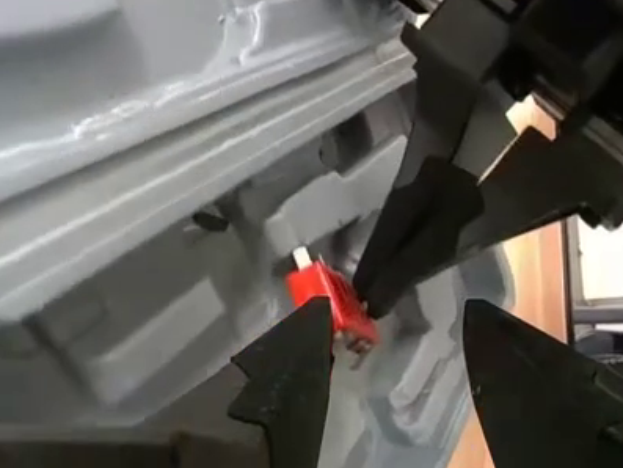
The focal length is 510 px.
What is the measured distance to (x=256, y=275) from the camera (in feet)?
0.47

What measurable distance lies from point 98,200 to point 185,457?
0.09 meters

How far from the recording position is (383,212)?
0.15 metres

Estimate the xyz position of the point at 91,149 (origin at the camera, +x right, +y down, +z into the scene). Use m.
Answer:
(-0.047, -0.018, 0.112)

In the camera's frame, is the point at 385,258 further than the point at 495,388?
Yes

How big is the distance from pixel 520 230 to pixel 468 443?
0.14 metres

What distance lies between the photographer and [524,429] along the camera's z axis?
74 mm

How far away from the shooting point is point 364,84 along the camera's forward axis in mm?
167

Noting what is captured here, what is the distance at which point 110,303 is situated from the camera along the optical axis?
11.4 centimetres

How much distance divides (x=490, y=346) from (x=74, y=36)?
0.11 metres

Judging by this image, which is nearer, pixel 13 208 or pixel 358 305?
pixel 13 208

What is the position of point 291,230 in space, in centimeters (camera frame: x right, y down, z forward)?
(-0.6, -0.1, 14.8)

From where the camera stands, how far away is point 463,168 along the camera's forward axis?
0.445ft

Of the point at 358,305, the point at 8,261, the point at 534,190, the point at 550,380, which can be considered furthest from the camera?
the point at 358,305

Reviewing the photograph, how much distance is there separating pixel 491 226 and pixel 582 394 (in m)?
0.08

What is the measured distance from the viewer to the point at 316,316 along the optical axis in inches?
3.70

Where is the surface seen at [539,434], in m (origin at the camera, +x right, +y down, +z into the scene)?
(0.032, 0.028, 0.069)

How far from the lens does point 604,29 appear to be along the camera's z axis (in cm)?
10.9

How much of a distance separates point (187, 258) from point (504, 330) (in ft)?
0.26

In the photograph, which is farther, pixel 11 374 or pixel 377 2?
pixel 377 2

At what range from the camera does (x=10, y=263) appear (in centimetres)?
9.5

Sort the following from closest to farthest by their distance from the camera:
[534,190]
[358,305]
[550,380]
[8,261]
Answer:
1. [550,380]
2. [8,261]
3. [534,190]
4. [358,305]
